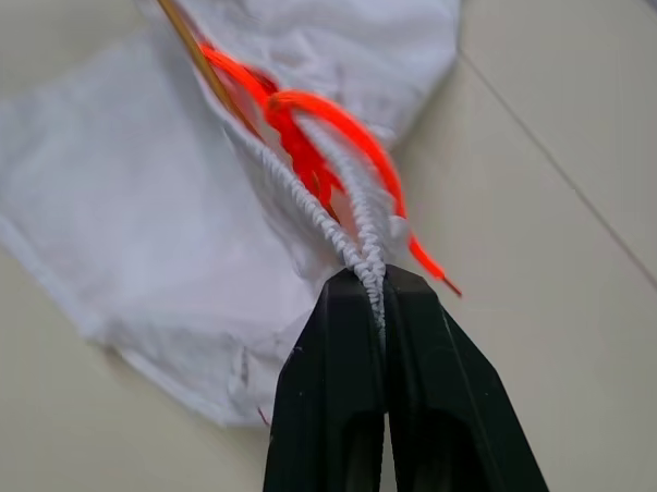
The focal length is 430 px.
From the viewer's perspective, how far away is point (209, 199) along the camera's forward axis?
0.254 m

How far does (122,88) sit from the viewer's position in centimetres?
28.1

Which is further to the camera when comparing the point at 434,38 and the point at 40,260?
the point at 434,38

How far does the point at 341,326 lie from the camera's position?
69 mm

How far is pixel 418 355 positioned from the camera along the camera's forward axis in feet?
0.212

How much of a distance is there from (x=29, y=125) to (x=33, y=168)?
3.2 cm

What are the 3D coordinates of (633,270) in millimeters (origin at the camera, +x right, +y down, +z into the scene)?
(192, 15, 270)

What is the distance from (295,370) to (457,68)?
32.0 cm

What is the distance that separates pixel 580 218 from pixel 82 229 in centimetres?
30.7

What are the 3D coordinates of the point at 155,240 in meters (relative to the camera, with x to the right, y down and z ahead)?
(-0.097, -0.004, 0.240)

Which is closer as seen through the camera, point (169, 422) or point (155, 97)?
point (169, 422)

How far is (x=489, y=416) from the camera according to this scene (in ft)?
0.196

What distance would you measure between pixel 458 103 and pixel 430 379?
288 mm

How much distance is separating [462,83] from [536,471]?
0.314 meters

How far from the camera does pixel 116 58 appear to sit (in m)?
0.291

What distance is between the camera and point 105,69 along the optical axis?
28.7cm

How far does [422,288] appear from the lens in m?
0.077

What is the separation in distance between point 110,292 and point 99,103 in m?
0.131

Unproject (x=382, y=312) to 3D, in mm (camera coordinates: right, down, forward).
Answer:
(10, 12, 78)

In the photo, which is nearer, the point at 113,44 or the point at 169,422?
the point at 169,422

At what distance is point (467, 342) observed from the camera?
69mm
